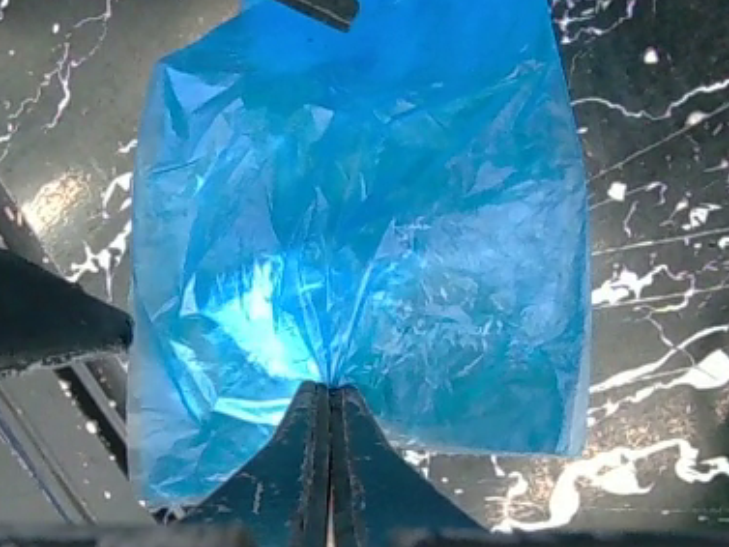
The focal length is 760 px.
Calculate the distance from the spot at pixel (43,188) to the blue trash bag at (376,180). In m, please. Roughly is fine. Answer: 0.28 m
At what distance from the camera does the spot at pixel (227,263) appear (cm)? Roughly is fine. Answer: 16 cm
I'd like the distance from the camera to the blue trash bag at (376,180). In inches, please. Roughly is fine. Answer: 6 in
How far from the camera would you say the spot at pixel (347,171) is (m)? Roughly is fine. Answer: 0.16 m
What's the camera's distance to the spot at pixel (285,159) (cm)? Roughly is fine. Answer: 17 cm
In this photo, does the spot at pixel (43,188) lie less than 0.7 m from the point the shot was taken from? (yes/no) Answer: yes
